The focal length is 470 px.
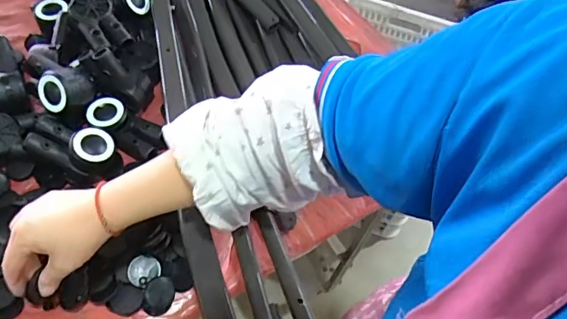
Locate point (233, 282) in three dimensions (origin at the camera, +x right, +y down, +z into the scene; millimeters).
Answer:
(-61, 149, 573)

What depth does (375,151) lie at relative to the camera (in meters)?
0.298

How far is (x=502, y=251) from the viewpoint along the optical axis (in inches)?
8.08

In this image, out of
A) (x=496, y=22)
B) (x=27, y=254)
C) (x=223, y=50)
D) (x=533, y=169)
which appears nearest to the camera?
(x=533, y=169)

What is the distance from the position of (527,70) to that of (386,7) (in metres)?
1.472

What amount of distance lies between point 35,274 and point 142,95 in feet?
0.935

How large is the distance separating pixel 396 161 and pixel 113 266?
0.385 metres

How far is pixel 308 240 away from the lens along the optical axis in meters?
0.607

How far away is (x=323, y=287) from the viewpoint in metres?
1.455

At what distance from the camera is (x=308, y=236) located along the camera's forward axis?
0.607 meters

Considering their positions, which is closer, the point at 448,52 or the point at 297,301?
the point at 448,52

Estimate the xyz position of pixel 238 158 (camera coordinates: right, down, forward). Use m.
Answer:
(-0.038, -0.001, 0.392)

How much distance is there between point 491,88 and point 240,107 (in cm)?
21.9

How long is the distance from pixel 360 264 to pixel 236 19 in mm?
914

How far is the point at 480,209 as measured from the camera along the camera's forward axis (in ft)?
0.772

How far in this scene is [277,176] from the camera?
1.308 feet

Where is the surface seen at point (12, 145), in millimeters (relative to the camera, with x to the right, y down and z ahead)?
(-347, -18, 588)

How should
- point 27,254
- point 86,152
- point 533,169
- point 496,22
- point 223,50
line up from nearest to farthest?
point 533,169
point 496,22
point 27,254
point 86,152
point 223,50

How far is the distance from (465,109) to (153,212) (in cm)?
29.3

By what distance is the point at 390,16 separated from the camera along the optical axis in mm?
1586

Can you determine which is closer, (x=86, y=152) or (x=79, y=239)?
(x=79, y=239)

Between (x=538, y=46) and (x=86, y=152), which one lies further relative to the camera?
(x=86, y=152)

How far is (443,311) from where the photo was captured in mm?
219
